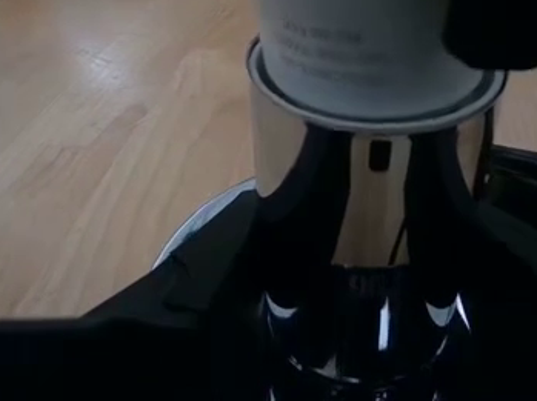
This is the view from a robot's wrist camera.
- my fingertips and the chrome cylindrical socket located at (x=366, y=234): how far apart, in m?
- Something like 0.033 m.
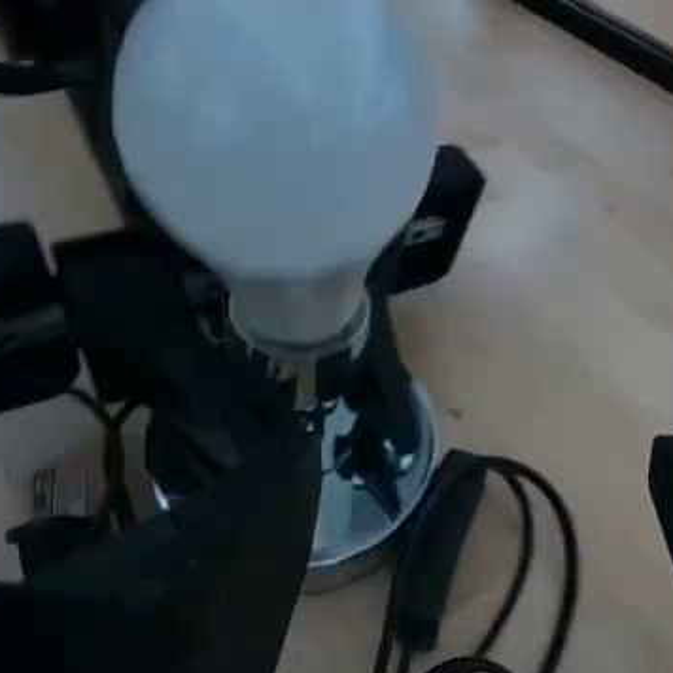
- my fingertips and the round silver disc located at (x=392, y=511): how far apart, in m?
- Something like 0.100 m.
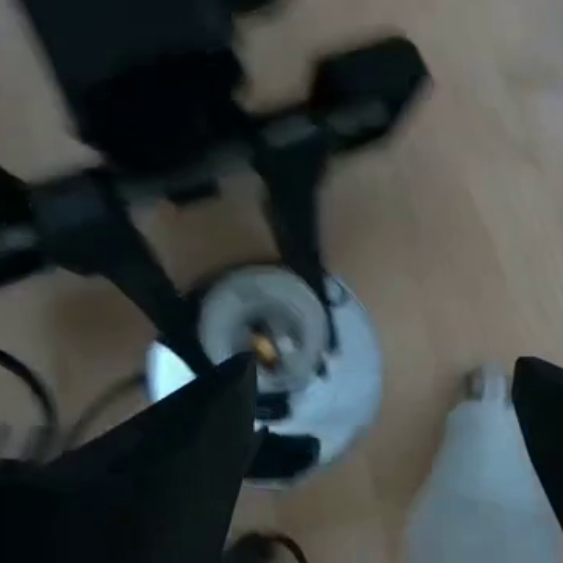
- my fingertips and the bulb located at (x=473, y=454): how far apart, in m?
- Something like 0.134 m.
